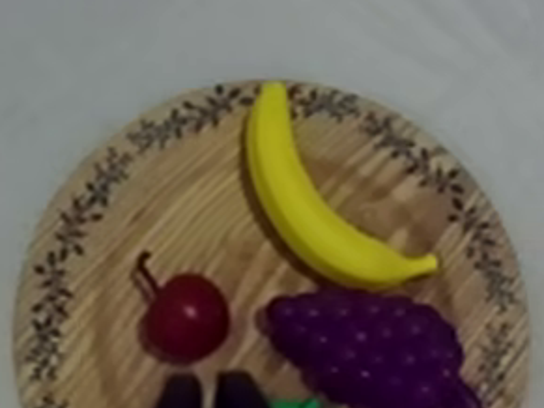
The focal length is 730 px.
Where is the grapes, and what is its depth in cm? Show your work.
Position in the image: (372, 349)
Endpoints: (270, 342), (460, 368)
Apparent size = √((460 − 270)² + (368 − 342)²) = 192 px
Real size ≈ 11.6 cm
Depth = focal length × real size / apparent size = 730 × 11.6 / 192 = 44.1 cm
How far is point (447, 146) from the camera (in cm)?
48.2
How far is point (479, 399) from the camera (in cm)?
41.2
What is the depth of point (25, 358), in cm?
44.4
